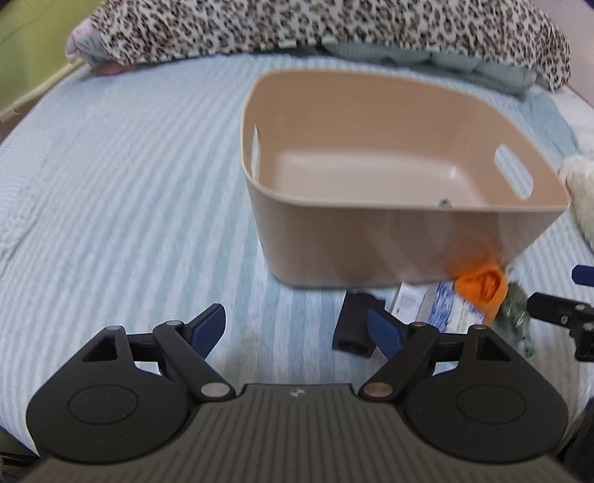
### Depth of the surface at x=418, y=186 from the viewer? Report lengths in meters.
0.313 meters

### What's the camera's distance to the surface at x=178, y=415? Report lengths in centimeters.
4.8 centimeters

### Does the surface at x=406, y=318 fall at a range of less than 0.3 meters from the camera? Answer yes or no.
yes

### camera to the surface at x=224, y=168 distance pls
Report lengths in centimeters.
31.3 centimeters

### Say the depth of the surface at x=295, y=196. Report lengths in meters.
0.296 meters

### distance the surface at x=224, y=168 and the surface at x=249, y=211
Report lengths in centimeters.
7.6 centimeters

